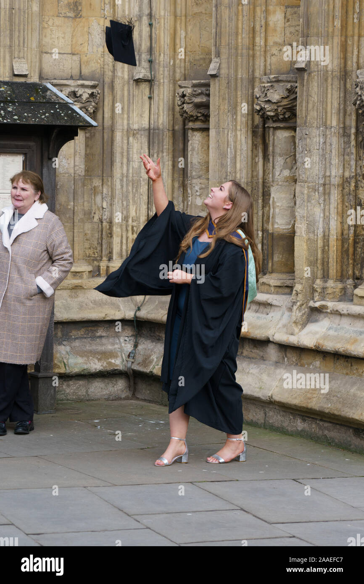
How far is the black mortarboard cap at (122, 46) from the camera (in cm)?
769.9
